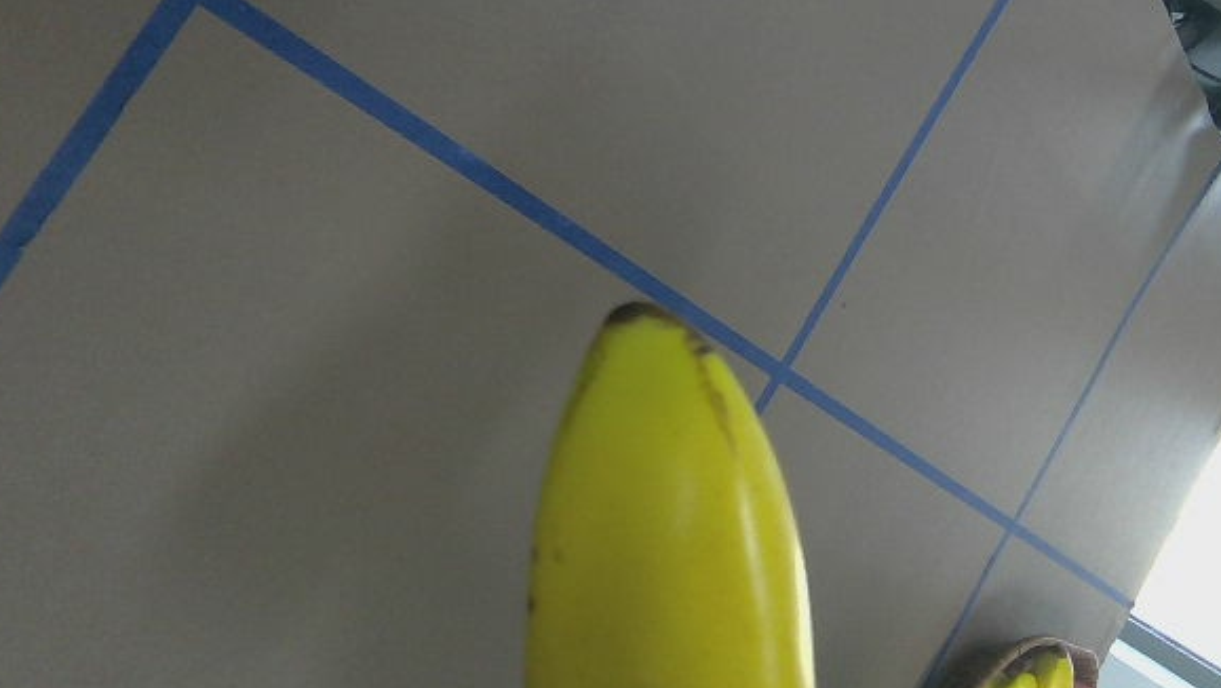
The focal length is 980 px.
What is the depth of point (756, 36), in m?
0.501
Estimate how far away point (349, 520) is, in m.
0.434
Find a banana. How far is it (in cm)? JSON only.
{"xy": [669, 583], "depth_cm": 11.5}
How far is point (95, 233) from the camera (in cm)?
33.6
